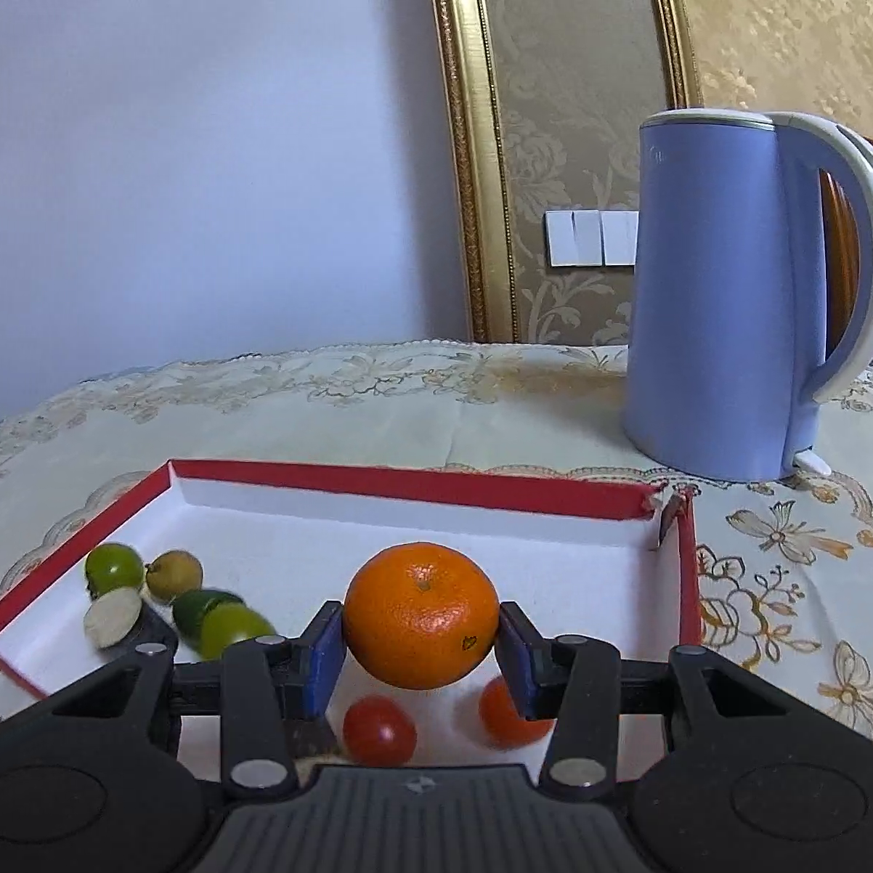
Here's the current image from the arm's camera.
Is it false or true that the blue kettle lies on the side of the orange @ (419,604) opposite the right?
false
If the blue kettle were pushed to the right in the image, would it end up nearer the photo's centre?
no
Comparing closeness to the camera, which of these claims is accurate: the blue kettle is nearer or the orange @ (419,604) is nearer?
the orange is nearer
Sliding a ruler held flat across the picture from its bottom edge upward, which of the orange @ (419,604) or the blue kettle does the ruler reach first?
the orange
